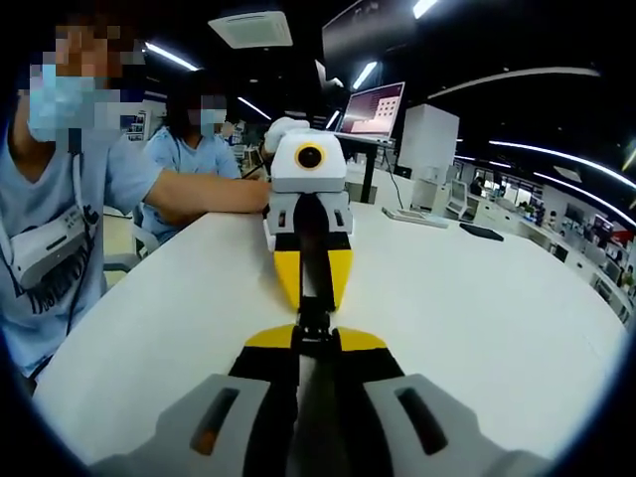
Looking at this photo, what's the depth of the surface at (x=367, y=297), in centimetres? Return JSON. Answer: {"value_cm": 17.5}
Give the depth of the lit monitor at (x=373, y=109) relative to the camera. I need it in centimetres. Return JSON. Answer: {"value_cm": 68.6}
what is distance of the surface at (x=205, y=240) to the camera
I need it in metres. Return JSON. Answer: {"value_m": 0.230}
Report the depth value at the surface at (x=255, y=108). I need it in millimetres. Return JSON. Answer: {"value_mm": 5074}
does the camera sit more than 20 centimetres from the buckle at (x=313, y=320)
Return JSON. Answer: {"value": false}
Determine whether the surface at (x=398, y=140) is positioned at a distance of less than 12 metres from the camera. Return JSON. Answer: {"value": true}
